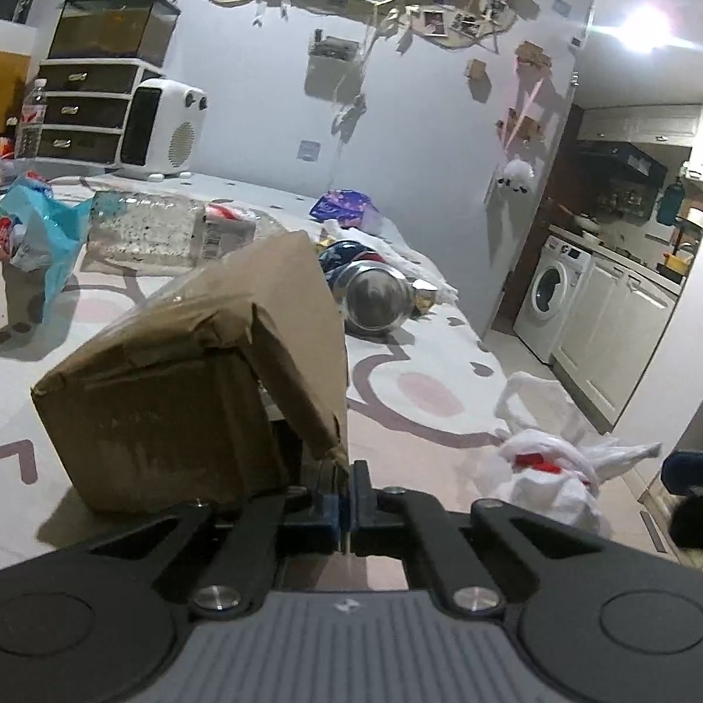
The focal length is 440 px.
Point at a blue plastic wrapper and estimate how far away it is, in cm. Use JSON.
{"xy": [352, 209], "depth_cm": 78.1}
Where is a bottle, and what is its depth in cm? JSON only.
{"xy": [32, 111], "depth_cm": 75.9}
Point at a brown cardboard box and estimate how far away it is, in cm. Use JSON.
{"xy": [153, 415], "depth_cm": 11.2}
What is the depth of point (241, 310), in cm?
11.0
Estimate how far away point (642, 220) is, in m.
2.543
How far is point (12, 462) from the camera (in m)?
0.137
